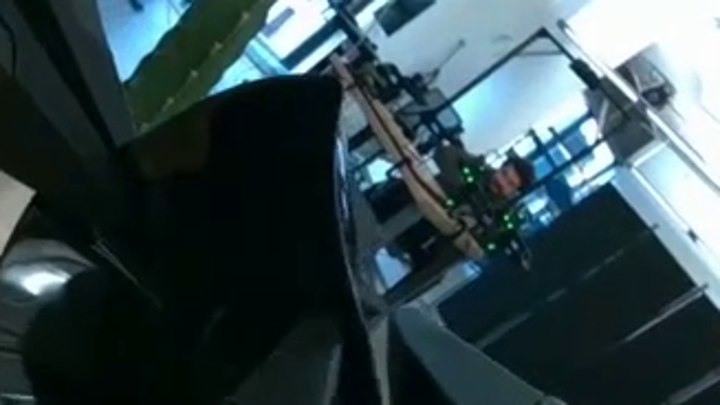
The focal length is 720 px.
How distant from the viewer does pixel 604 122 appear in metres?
5.011

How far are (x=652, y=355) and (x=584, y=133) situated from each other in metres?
1.527

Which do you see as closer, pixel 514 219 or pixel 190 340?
pixel 190 340

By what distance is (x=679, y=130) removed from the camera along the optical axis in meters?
4.986

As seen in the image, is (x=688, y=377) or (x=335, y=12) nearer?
(x=688, y=377)

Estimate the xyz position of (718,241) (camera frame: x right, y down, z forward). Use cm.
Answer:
(233.6, 25.6, 480.8)

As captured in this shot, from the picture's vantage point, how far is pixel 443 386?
0.259ft

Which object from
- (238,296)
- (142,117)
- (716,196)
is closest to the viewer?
(238,296)

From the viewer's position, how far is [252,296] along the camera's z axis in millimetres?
134

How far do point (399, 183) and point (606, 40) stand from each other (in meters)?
2.067

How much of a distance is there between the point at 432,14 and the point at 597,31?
3.793 ft

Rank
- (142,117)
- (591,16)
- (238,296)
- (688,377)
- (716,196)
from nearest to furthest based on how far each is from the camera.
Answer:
(238,296) < (142,117) < (688,377) < (716,196) < (591,16)

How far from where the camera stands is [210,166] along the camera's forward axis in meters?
0.137

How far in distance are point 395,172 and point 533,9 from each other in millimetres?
1897

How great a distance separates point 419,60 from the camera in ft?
17.048

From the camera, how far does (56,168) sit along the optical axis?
14.4 centimetres

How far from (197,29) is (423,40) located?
472.9 cm

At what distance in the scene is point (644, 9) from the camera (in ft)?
16.662

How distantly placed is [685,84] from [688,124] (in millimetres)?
312

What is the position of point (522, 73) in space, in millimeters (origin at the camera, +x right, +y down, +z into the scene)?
(1113, -885, 5045)

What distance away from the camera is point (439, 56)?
5200 mm

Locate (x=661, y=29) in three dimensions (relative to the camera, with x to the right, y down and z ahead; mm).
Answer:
(2053, -1179, 5056)

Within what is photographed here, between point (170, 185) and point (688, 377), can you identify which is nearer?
point (170, 185)
